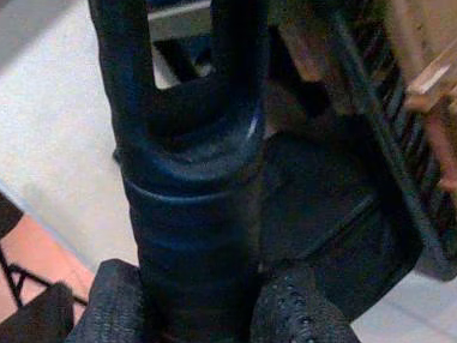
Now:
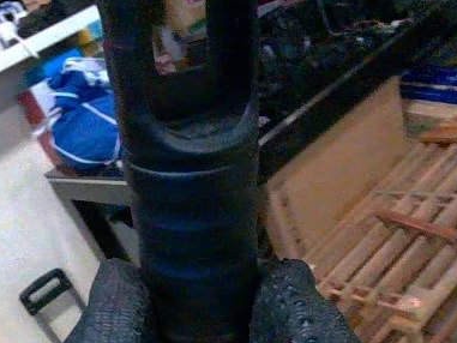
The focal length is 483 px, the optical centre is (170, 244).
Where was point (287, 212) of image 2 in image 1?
[411, 8]
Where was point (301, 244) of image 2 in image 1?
[427, 47]
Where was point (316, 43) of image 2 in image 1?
out of view
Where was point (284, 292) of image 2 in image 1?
on the gripper
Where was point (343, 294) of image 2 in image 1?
out of view
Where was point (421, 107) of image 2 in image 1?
out of view
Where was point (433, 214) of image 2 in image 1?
out of view
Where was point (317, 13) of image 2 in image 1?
out of view
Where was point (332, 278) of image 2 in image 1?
out of view
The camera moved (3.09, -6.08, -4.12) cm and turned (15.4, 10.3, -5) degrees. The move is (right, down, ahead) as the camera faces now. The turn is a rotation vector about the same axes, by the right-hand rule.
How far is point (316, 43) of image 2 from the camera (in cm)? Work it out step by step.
Same point in image 1: out of view, so can't triangulate
Depth ~ 109.5 cm
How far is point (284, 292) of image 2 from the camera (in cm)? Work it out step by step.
Same point in image 1: it moves with the camera, so can't triangulate
Depth ~ 8.6 cm
